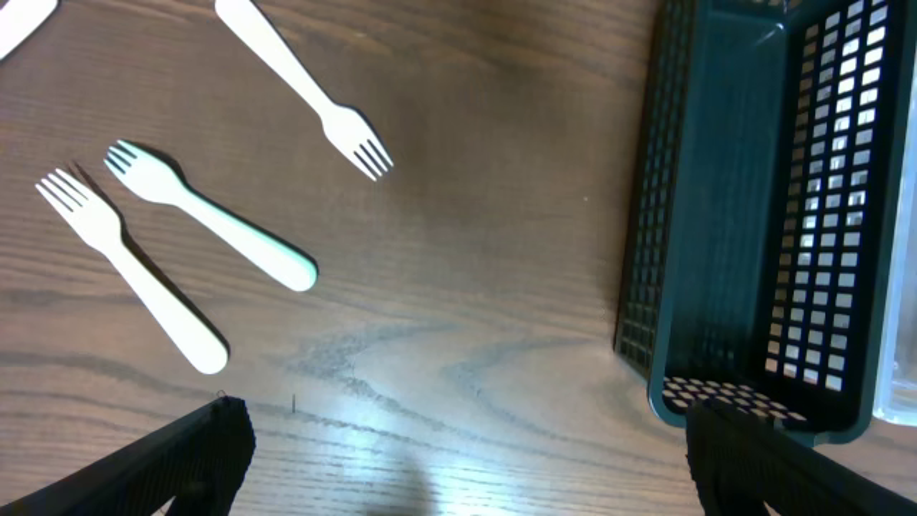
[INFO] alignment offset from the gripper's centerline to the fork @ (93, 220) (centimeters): left: 24, then down: 4
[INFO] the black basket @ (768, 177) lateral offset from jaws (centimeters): right: 23
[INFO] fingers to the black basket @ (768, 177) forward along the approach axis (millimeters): 261
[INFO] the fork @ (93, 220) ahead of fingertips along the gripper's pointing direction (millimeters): 211
